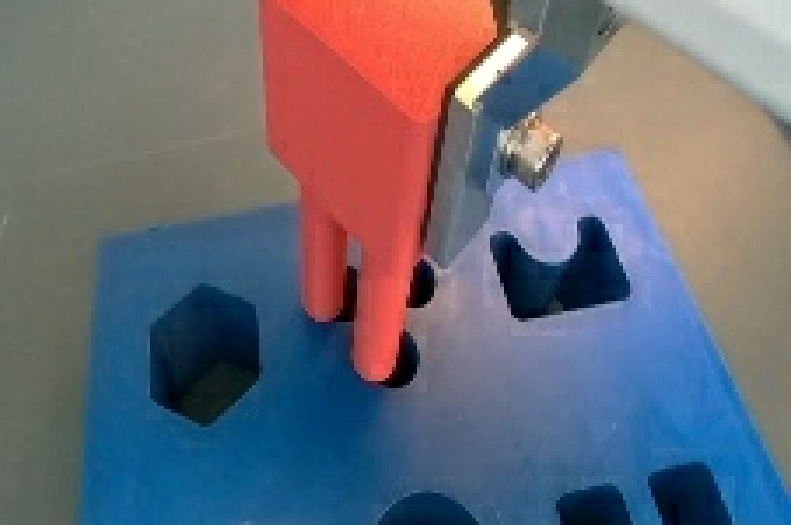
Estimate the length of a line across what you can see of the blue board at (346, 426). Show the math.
Actual span ≈ 23.0 cm
Edges: (89, 426), (750, 426)
Apparent span = 750 − 89 = 661 px
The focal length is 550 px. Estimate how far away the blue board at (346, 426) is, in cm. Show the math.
Distance = focal length × actual span / apparent span = 550 × 23.0 / 661 = 19.1 cm
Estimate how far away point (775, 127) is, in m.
0.323
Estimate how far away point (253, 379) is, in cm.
24.3
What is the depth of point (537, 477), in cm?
18.1
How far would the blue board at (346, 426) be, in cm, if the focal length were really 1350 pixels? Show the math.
Distance = focal length × actual span / apparent span = 1350 × 23.0 / 661 = 47.0 cm
